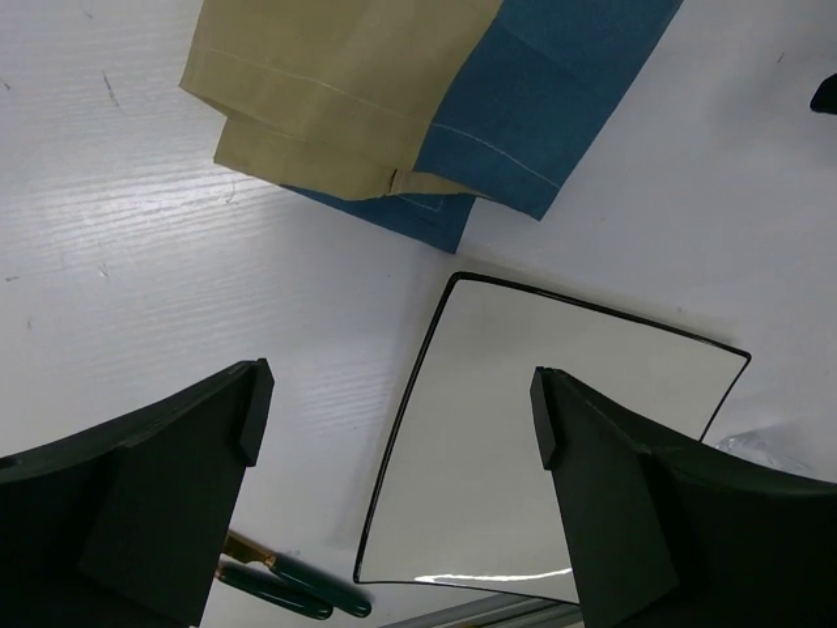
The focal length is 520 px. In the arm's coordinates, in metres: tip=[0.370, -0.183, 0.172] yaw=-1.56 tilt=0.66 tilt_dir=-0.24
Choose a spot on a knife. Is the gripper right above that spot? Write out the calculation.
Knife: pixel (309, 581)
Going straight down, the gripper lands at: (359, 282)
Offset right in the picture ≈ -0.039 m
Offset up in the picture ≈ -0.204 m
Picture right, in the arm's axes = (cos(yaw), sin(yaw)) = (cos(-1.56), sin(-1.56)) = (0.011, -1.000)
Picture up, in the arm's axes = (-sin(yaw), cos(yaw)) = (1.000, 0.011)
Move = offset right * picture right + offset up * picture up = -0.039 * (0.011, -1.000) + (-0.204) * (1.000, 0.011) = (-0.204, 0.037) m
New position = tip + move = (0.370, -0.183) + (-0.204, 0.037) = (0.166, -0.146) m
Length of the move = sqrt((-0.204)^2 + 0.037^2) = 0.207 m
Lined up (within 0.02 m)? 0.207 >= 0.02, so no
